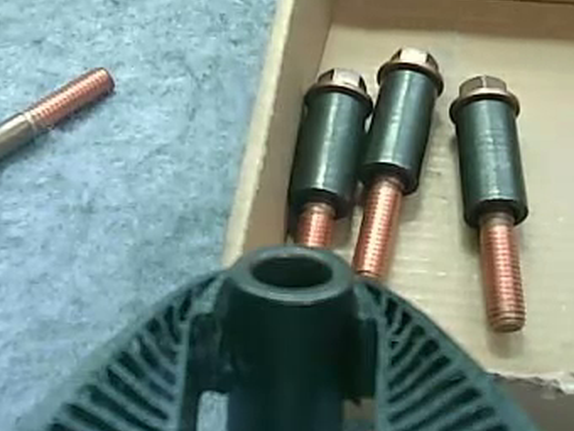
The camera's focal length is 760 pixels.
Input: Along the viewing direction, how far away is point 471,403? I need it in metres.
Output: 0.096
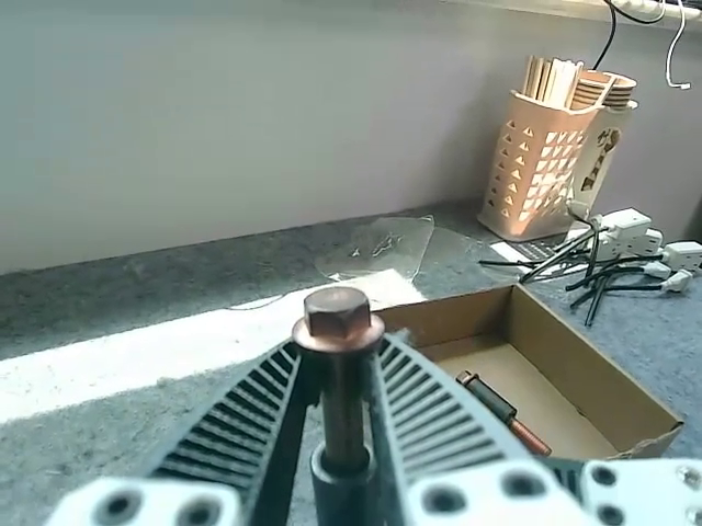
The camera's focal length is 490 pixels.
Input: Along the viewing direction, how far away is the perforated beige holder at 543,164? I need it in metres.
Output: 0.539
